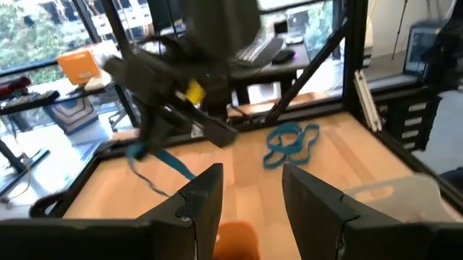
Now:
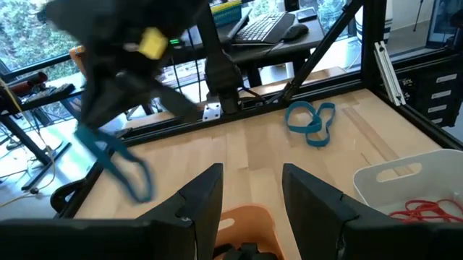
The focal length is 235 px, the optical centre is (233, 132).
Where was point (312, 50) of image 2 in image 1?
[298, 72]
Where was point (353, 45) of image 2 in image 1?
[337, 68]
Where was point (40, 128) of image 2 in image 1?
[17, 133]
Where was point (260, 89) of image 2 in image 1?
[248, 108]
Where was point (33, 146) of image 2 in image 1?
[8, 152]
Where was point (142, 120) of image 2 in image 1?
[130, 133]
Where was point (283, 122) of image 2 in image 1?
[269, 141]
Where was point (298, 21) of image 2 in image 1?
[286, 45]
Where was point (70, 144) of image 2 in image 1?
[49, 151]
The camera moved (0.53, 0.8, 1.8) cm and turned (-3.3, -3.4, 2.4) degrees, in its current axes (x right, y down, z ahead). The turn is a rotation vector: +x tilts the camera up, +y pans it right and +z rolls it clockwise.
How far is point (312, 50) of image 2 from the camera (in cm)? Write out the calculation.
Same point in image 1: (298, 72)
Lens distortion: small
Corrected for the turn = (298, 72) rotated by (3.3, 3.4, -2.4) degrees = (312, 53)
Shift in y = 53 - 50 = 3 px, too small to triangulate
Depth by eye: about 78.7 cm
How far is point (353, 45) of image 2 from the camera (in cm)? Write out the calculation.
Same point in image 1: (337, 68)
Lens distortion: small
Corrected for the turn = (337, 68) rotated by (3.3, 3.4, -2.4) degrees = (353, 46)
Shift in y = 46 - 45 = 1 px, too small to triangulate
Depth by eye: about 261.1 cm
